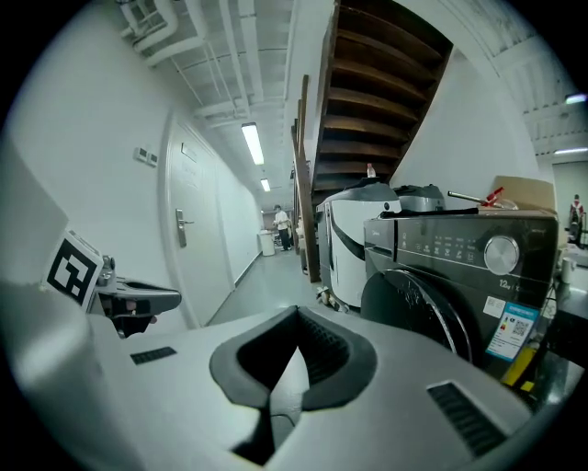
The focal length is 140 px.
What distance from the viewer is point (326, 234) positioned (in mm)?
1168

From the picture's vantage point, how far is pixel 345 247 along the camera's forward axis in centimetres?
92.7

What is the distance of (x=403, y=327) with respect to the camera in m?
0.29

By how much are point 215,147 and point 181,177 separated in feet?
3.73

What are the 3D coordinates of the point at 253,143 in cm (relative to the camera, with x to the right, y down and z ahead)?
(-71.7, -151.5, 194.3)

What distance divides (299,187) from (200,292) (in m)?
1.77

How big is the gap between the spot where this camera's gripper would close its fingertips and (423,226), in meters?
0.38

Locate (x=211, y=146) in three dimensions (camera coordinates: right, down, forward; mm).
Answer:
(-1297, -1374, 1683)

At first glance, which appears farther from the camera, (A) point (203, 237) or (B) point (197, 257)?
(A) point (203, 237)

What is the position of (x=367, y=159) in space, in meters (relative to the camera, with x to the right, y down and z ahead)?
(0.953, -1.063, 1.633)

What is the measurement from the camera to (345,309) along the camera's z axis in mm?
1017

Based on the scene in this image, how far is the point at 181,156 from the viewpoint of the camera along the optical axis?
1.05 metres

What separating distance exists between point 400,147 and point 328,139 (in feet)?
3.67

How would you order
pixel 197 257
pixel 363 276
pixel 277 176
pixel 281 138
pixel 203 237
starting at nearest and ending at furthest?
1. pixel 363 276
2. pixel 197 257
3. pixel 203 237
4. pixel 281 138
5. pixel 277 176

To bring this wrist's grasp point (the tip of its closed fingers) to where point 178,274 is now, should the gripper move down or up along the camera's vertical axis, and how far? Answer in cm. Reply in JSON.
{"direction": "down", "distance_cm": 26.3}

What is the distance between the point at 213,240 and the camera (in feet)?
5.48

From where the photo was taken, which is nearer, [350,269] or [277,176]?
[350,269]

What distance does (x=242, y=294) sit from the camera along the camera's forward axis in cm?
187.4

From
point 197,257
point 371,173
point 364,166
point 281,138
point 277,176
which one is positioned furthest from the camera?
point 277,176

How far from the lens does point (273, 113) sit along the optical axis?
1.71m

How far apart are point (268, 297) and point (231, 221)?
5.009 ft

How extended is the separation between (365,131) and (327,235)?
126.7 cm

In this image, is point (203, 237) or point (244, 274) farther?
point (244, 274)

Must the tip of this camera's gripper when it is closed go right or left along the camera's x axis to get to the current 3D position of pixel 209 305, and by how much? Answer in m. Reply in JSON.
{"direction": "left", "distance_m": 0.978}

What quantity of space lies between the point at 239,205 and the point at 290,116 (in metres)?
2.04

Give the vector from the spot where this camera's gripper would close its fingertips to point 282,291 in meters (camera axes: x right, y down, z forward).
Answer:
(-0.204, 0.713, 1.784)

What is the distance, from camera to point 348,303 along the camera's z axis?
37.10 inches
